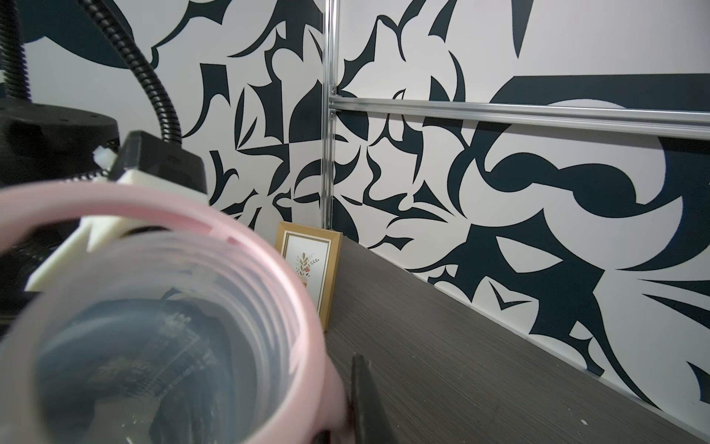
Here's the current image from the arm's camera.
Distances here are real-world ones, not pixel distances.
- point-to-point distance point (489, 283)–point (415, 127): 390mm
- point (529, 190) distance from point (377, 92): 411mm
- extra depth of point (529, 190) over point (410, 424): 110mm
- point (377, 92) distance from viewpoint: 649mm
- distance point (363, 147) to point (410, 424): 620mm
- distant one of point (363, 147), point (415, 127): point (363, 147)
- viewer distance to point (599, 394): 429mm
- point (489, 283) depth estimate: 579mm
